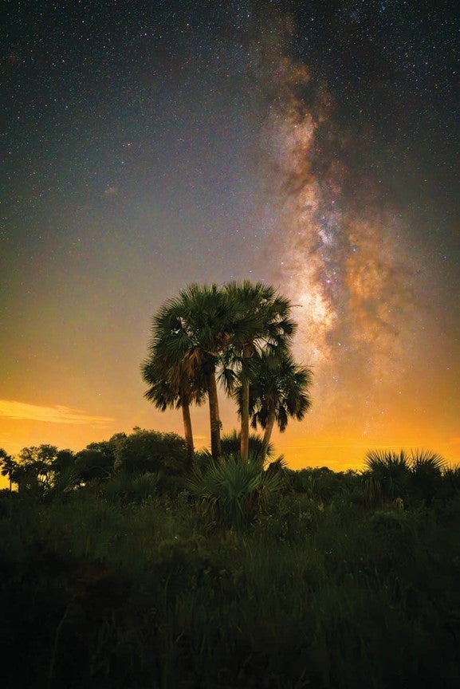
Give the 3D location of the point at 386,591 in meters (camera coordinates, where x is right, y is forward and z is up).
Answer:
(1.30, 3.32, -2.06)

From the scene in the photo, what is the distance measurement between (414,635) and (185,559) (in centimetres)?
217

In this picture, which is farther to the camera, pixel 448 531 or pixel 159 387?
pixel 159 387

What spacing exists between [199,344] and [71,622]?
56.4 feet

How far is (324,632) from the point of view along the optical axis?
2.51m

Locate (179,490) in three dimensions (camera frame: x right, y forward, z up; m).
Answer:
(-1.94, 15.41, -5.62)

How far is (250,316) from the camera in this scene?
2083 centimetres

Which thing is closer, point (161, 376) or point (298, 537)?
point (298, 537)

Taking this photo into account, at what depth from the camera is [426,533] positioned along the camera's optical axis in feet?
17.1

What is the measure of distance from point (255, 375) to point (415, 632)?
63.9ft

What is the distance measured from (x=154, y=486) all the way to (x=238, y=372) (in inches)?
406

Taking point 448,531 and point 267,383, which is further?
point 267,383

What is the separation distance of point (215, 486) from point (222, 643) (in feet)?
20.0

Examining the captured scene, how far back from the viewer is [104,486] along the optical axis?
13.0 meters

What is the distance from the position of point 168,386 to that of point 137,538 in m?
20.0

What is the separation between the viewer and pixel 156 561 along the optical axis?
3.75 meters

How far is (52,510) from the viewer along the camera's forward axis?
715cm

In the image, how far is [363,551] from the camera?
15.9 feet

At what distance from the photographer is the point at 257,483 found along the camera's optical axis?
328 inches

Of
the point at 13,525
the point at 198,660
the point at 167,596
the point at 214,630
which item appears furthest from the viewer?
the point at 13,525

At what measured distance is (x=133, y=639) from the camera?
2.35m

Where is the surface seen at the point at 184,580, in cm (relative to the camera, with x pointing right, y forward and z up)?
(-40, 353, -209)

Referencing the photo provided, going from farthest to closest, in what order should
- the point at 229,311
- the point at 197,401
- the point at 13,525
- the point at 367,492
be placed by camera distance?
1. the point at 197,401
2. the point at 229,311
3. the point at 367,492
4. the point at 13,525
